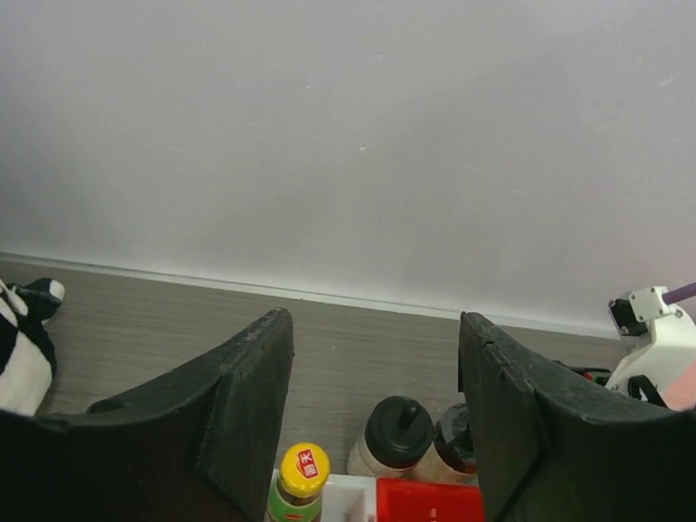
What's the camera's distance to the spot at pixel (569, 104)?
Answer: 472 mm.
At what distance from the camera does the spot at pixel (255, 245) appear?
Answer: 613 mm.
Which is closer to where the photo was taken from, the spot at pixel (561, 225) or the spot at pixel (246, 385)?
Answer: The spot at pixel (246, 385).
